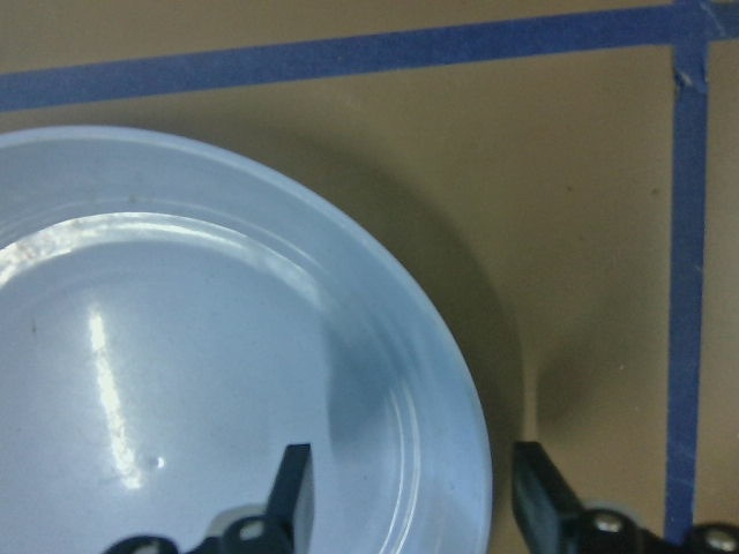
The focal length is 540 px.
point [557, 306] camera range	162 millimetres.
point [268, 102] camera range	149 millimetres.
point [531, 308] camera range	162 millimetres.
